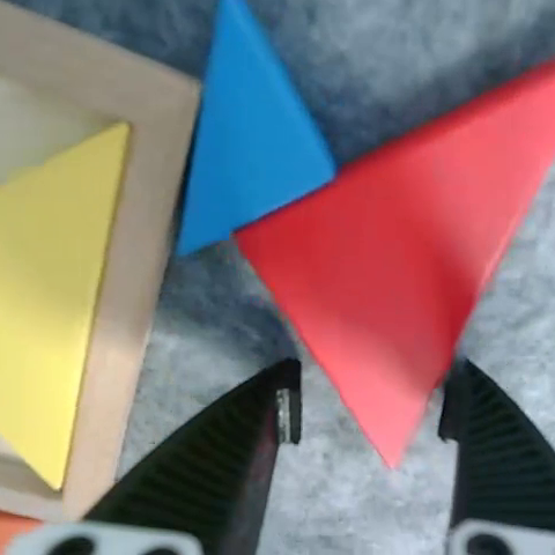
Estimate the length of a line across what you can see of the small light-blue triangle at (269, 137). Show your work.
Actual span ≈ 2.2 cm
Endpoints: (197, 125), (327, 147)
Apparent span = sqrt((327 - 197)^2 + (147 - 125)^2) = 132 px
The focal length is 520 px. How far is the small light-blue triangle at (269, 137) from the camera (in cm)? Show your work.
Distance from the camera = focal length * actual span / apparent span = 520 * 2.2 / 132 = 8.7 cm
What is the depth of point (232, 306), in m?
0.115
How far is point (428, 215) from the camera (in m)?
0.092
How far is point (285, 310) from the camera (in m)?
0.103
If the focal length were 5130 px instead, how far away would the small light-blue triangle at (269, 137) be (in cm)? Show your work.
Distance from the camera = focal length * actual span / apparent span = 5130 * 2.2 / 132 = 85.5 cm
